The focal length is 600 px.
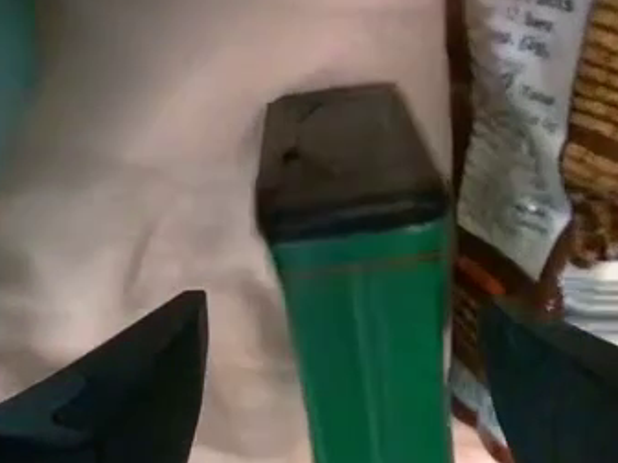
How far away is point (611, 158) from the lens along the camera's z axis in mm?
104

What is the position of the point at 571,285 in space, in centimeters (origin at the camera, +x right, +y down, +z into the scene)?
(4.9, 1.0, 11.5)

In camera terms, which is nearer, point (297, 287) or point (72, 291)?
point (297, 287)

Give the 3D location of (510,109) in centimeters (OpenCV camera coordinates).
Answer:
(4.1, -2.5, 12.5)

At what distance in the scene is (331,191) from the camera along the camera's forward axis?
0.312 feet

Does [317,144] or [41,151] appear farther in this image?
[41,151]

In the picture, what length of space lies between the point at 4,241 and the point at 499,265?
12.2cm

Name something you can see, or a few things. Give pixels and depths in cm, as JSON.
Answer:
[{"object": "green tin", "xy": [359, 315], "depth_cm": 9.7}]

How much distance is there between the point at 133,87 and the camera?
136 millimetres

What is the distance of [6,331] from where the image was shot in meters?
0.155

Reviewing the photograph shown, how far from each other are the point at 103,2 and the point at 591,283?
0.376ft

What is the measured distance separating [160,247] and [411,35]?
0.082 m

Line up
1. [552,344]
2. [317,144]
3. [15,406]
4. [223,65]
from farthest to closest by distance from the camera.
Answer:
[223,65] > [317,144] > [552,344] > [15,406]

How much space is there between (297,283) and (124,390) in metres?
0.034

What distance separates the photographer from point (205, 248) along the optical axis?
0.517 feet

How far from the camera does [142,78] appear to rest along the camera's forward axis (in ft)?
0.444

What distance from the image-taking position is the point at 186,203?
0.494ft

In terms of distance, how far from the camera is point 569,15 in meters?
0.104
